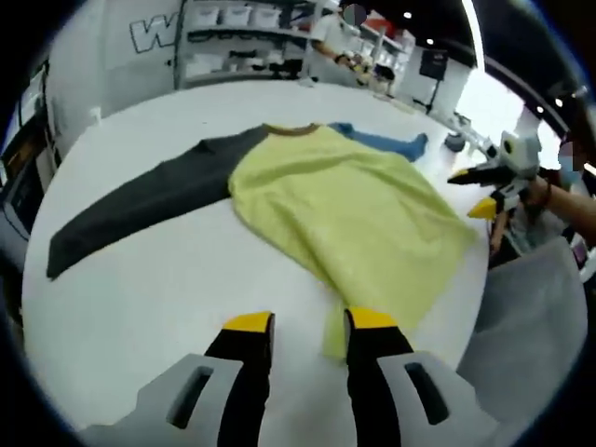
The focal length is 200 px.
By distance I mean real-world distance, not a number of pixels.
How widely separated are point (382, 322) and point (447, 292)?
6.79 inches

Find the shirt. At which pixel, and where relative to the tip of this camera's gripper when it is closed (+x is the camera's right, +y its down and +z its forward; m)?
(345,209), offset (0.055, -0.067, 0.117)

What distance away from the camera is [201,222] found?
0.195 m

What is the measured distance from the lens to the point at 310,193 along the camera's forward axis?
0.249 metres

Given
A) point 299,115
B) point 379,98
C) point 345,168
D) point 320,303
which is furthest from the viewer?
point 379,98

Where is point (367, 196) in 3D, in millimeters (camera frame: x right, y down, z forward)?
(93, -37, 270)

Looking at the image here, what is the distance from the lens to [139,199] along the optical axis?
191 mm

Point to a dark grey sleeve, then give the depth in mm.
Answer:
(140, 200), 190 mm

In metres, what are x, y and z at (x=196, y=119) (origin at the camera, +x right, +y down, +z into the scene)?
(-0.259, -0.251, 0.382)

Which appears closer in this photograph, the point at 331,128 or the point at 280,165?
the point at 280,165

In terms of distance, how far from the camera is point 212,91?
0.608 metres

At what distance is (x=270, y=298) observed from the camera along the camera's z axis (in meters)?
0.156

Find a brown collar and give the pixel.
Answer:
(293, 131)

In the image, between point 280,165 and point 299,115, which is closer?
point 280,165

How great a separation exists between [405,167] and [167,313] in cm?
42.1

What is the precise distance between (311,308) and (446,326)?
0.519 feet

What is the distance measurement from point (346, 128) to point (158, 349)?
0.508m

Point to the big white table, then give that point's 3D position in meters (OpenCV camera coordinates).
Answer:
[140,298], at (-0.147, 0.068, 0.124)

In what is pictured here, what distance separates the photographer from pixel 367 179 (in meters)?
0.303

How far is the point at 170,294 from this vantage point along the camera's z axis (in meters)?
0.137

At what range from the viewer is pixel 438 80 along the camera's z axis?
48.63 inches
